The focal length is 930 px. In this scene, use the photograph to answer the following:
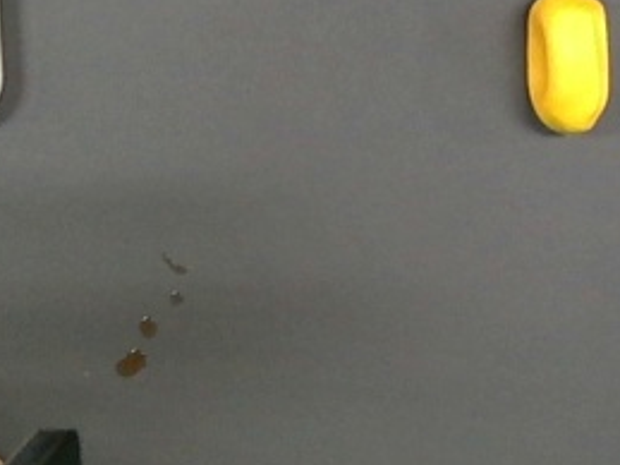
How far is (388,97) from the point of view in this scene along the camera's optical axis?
0.539 metres

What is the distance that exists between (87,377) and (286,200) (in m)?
0.174

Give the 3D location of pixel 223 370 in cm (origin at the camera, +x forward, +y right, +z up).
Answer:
(60.2, -5.3, -8.5)

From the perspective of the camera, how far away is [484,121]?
0.538 metres

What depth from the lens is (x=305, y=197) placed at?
0.563 meters

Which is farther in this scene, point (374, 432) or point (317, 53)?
point (374, 432)

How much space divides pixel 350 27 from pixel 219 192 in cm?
12.8

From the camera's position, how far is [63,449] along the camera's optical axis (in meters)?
0.145

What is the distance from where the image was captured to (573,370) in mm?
579

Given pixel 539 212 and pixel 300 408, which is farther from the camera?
pixel 300 408

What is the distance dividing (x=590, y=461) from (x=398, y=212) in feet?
0.678

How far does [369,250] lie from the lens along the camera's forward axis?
1.866ft

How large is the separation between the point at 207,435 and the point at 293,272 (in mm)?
124

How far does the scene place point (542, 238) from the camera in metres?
0.556

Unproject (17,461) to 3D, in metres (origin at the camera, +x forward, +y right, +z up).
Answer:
(0.138, -0.041, -0.032)

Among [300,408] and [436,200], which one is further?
[300,408]

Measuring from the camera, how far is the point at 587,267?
0.558 metres

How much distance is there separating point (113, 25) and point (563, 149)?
276 mm

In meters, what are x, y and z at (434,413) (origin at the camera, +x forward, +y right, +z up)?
(0.597, 0.080, -0.114)

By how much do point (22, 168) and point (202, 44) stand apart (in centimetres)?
13.5

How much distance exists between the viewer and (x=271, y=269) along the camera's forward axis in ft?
1.899
